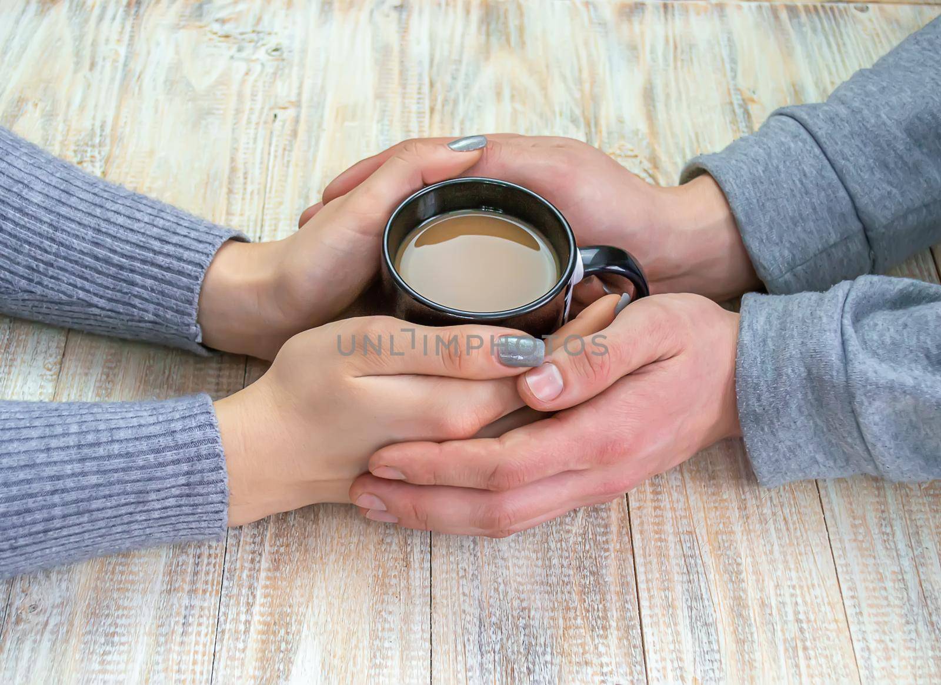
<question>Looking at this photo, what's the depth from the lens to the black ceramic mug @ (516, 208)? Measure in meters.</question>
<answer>0.415</answer>
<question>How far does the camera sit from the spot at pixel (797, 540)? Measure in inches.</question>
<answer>17.5</answer>
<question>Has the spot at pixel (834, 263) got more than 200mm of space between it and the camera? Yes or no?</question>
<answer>Yes.</answer>
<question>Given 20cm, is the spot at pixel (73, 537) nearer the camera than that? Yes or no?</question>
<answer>No.</answer>
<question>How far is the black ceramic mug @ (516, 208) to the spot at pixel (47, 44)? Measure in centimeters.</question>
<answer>26.8</answer>
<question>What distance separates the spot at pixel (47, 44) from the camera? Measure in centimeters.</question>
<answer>56.5</answer>
